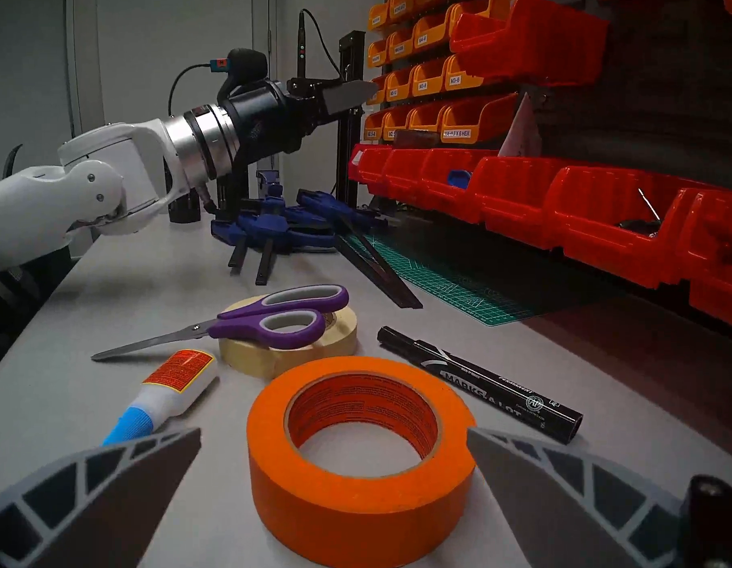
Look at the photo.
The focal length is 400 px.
Operator: What distance separates the spot at (328, 558) from the camera?
Robot: 144 millimeters
Operator: Depth check: is the spot at (398, 285) in front of the spot at (306, 449) from the camera's point of view? True or false?
Robot: False
Operator: Check whether the spot at (684, 341) lies at a greater depth than the spot at (29, 398). True or false?
Robot: True
Operator: Looking at this photo, what's the depth of the spot at (283, 229)?
Robot: 590 millimeters
Operator: Tell me the distance between the camera and the spot at (135, 289).
Robot: 433 millimeters
Operator: What's the 3D distance the spot at (29, 398) to the spot at (135, 289)?
Robot: 220 millimeters
